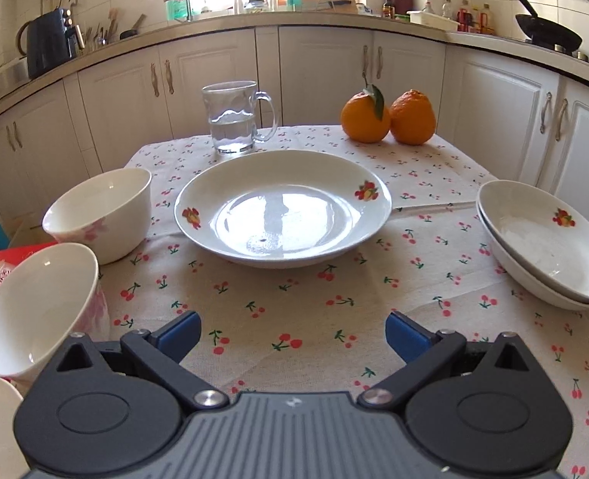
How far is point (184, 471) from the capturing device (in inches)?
1.34

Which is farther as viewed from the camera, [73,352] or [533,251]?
[533,251]

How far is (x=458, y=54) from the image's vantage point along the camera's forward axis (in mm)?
885

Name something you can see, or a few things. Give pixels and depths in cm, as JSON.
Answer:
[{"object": "single matching plate", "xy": [282, 214], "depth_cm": 26.3}, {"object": "cherry-print tablecloth", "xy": [296, 295], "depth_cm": 19.1}]

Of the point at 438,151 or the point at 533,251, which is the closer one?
the point at 533,251

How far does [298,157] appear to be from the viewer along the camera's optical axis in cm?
30.1

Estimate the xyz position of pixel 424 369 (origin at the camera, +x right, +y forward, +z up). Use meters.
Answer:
(0.037, 0.069, -0.037)

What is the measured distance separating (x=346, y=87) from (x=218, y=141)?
34.79 inches

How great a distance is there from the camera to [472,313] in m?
0.168

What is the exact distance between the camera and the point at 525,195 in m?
0.244

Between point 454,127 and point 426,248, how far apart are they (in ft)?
3.837

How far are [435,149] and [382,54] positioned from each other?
827 mm

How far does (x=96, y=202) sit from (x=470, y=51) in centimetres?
130.1

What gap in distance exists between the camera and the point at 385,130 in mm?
402

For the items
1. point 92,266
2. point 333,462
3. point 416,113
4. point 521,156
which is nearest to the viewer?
point 333,462

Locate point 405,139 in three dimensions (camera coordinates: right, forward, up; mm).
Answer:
(179, 417, 162)

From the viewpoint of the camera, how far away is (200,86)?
94.7cm

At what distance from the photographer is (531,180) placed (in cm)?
70.6
